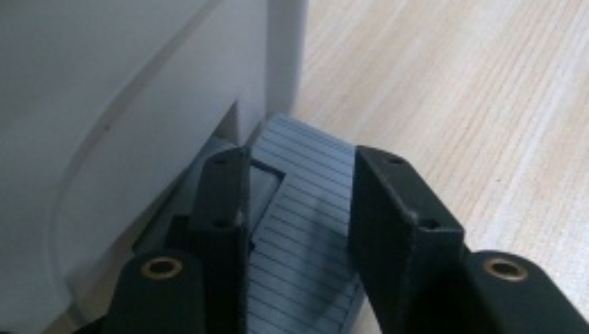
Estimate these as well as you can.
Question: does the grey ribbed pedal at pixel (294, 303) sit further than 200 mm away from the lens
Return a boolean.
Answer: false

Question: does the surface at (253, 32) sit further than 150 mm away from the lens
Return a boolean.
Answer: false

Question: does the white bin at pixel (5, 78) sit further than 61 mm away from the lens
Return a boolean.
Answer: false

Question: does the surface at (390, 67) sit further than 400 mm away from the lens
Return a boolean.
Answer: false

Question: does the surface at (424, 117) sit further than 300 mm away from the lens
Return a boolean.
Answer: false

Question: does the surface at (169, 155) sit further than 200 mm away from the lens
Return a boolean.
Answer: false

Question: What's the straight distance from the white bin at pixel (5, 78) over to the surface at (253, 32)? Answer in a sentence.
Answer: The vector from the white bin at pixel (5, 78) to the surface at (253, 32) has a length of 48 mm.

Question: What's the range from the camera to the surface at (378, 35)? Answer in a sentence.
Answer: The surface at (378, 35) has a depth from the camera of 173 mm.

